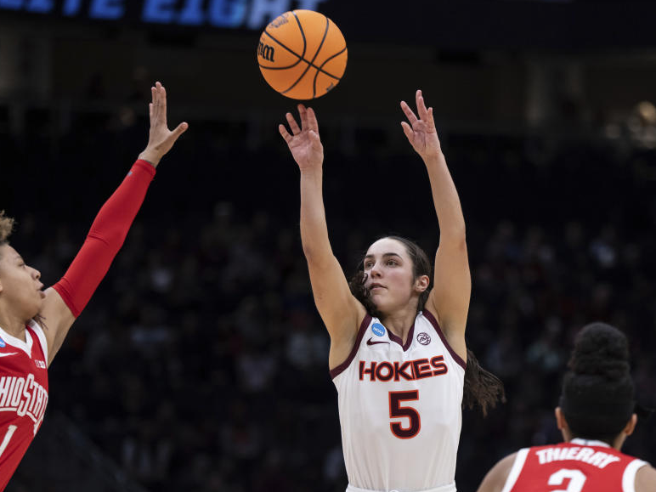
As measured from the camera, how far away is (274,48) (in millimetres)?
10716

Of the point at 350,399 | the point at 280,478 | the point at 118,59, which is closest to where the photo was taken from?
the point at 350,399

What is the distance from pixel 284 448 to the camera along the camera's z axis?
25.0 meters

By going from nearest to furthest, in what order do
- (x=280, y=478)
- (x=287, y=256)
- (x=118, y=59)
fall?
1. (x=280, y=478)
2. (x=287, y=256)
3. (x=118, y=59)

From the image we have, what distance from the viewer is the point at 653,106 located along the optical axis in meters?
46.9

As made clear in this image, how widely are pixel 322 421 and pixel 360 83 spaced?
20072 millimetres

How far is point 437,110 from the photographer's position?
46.8 m

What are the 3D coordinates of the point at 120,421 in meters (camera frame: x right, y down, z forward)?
(-2.52, 2.12, 24.75)

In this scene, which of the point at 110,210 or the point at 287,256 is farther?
the point at 287,256

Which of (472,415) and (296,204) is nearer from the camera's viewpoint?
(472,415)

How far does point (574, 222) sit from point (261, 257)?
21.3 feet

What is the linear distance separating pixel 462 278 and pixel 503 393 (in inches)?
21.9

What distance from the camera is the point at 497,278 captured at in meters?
30.4

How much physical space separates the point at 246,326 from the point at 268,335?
1.09 ft

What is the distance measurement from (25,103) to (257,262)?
500cm

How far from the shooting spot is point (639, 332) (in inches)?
1162

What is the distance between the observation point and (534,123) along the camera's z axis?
40107 millimetres

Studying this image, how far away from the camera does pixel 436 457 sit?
871 centimetres

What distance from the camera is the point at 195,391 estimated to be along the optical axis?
25.4m

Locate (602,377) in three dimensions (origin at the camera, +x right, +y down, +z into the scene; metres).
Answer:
(0.88, 0.42, 6.53)

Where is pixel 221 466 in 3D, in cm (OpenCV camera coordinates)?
(-127, 262, 2424)

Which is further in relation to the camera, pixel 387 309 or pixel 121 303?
pixel 121 303

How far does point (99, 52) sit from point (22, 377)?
33.8 meters
